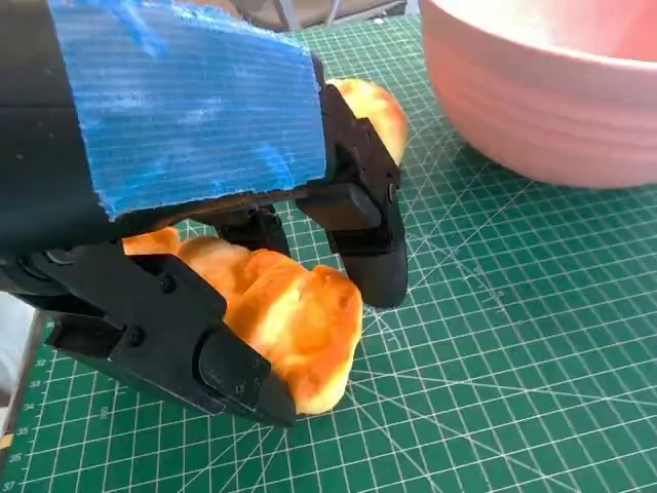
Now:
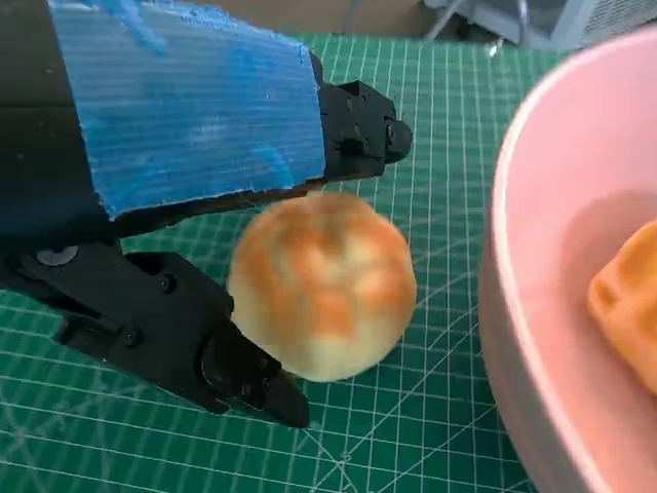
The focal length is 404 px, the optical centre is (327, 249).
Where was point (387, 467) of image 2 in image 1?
[429, 221]
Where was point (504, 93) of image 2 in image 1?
[400, 39]
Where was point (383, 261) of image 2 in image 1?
[381, 94]
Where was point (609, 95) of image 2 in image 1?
out of view
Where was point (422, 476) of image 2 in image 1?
[452, 218]
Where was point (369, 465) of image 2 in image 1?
[418, 224]
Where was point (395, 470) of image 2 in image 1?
[435, 221]
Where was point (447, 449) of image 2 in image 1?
[459, 203]
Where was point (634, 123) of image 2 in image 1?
out of view
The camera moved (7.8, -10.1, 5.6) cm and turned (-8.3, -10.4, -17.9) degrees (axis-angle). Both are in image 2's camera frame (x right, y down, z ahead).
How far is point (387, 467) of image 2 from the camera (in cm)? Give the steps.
In image 1: (429, 221)
Lens distortion: small
Corrected for the turn = (429, 221) rotated by (8.3, 10.4, 17.9) degrees = (527, 206)
Parallax in y = 206 − 467 = -261 px
Pixels from centre = 206 − 249 = -43 px
Depth = (focal length × move down − pixels from centre × move ahead) / parallax = (404 × (-10.1) − (-43) × 5.6) / (-261) = (-4080.4 − (-240.8)) / (-261) = -3839.6 / (-261) = 14.7 cm
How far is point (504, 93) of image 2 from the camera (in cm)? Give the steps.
In image 1: (400, 39)
Lens distortion: small
Corrected for the turn = (400, 39) rotated by (8.3, 10.4, 17.9) degrees = (572, -8)
Parallax in y = -8 − 93 = -101 px
Pixels from centre = -8 − 249 = -257 px
Depth = (focal length × move down − pixels from centre × move ahead) / parallax = (404 × (-10.1) − (-257) × 5.6) / (-101) = (-4080.4 − (-1439.2)) / (-101) = -2641.2 / (-101) = 26.2 cm
